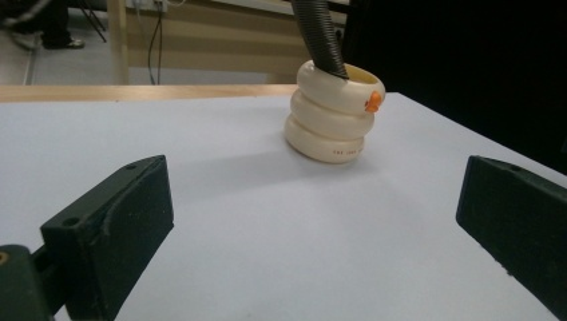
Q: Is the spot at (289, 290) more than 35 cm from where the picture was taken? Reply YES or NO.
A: NO.
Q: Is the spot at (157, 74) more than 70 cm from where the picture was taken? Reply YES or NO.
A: YES.
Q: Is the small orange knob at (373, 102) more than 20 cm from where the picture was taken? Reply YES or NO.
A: YES.
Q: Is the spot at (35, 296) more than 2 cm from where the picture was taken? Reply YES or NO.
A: YES.
